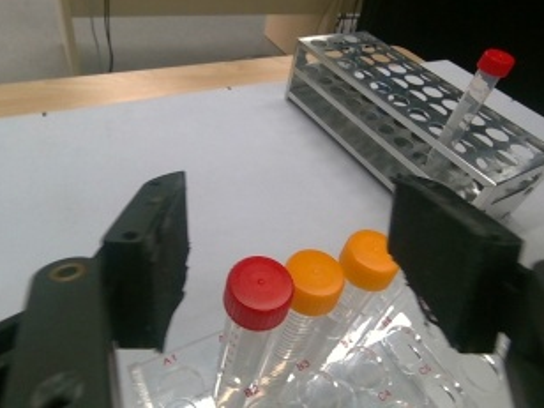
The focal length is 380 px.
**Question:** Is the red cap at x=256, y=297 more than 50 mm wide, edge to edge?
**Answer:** no

